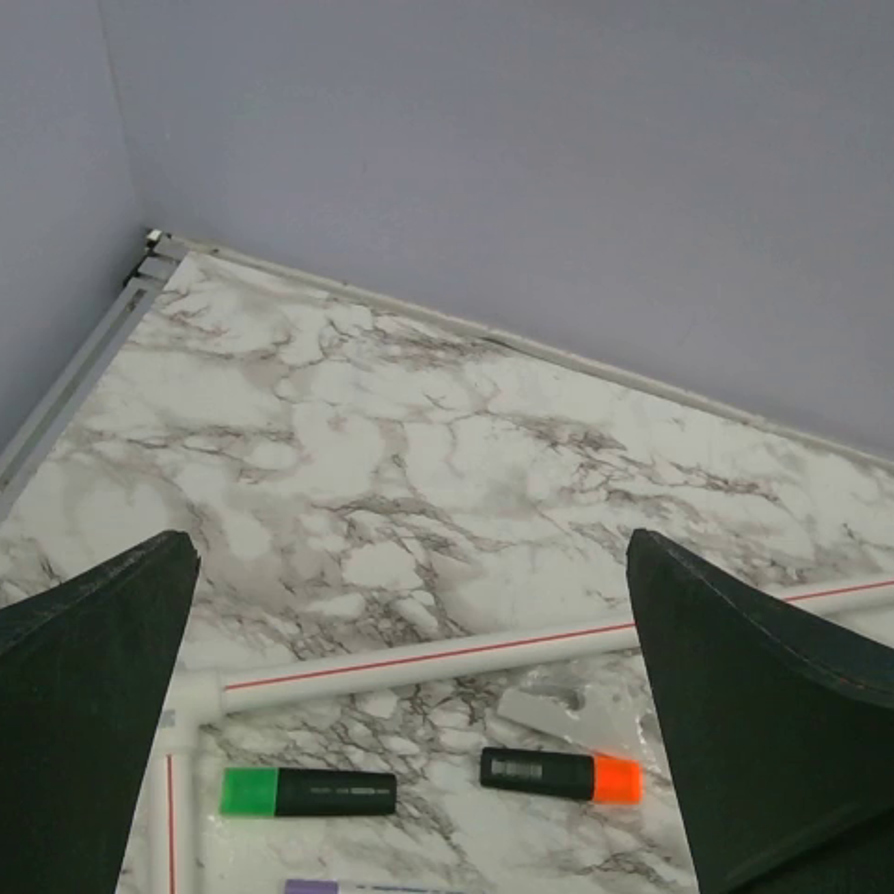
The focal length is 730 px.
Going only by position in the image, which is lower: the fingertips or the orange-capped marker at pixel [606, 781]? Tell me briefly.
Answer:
The orange-capped marker at pixel [606, 781] is lower in the image.
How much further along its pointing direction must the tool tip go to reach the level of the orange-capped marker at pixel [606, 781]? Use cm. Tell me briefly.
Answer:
Close to 5.9 centimeters.
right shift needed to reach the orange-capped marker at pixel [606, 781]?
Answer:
Yep.
